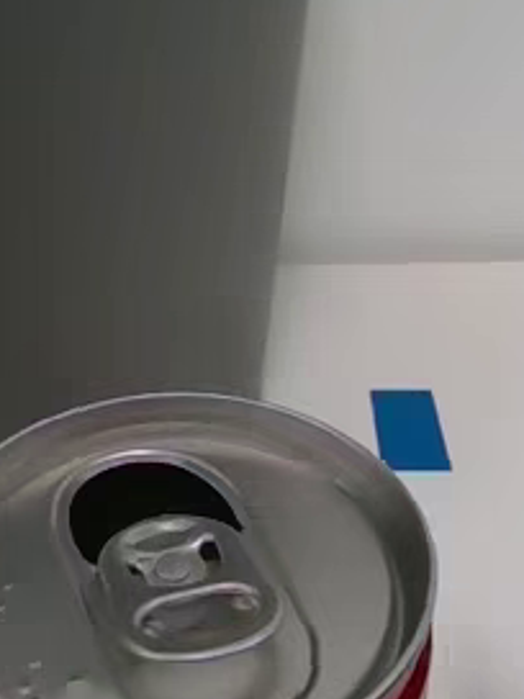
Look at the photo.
Need to know how much deeper the spot at <219, 368> is than the spot at <314, 553>. (in cm) Leave out the unit.
13.6

What's the depth to the spot at <119, 73>? (in cm) Leave out the unit.
17.3

Camera-to-spot at <8, 312> range? (in cm) Leave out the unit.
18.9

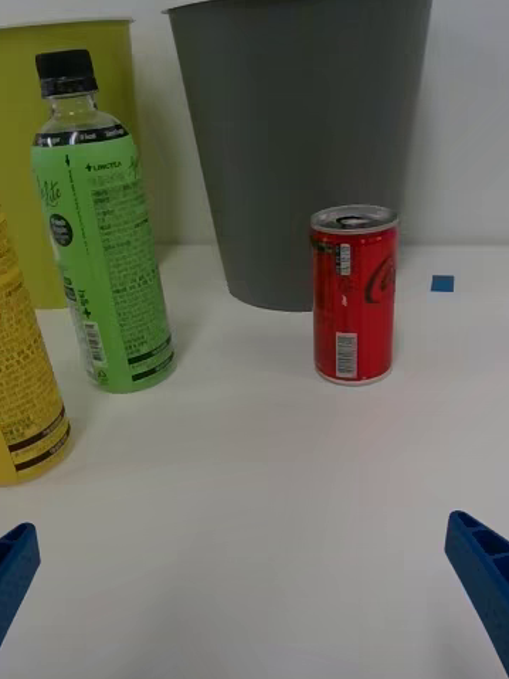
What's the depth to the spot at <379, 349>? (in cm) Leave out the unit.
35.6

Camera-to-spot at <206, 339> range? (in cm) Leave out the unit.
44.5

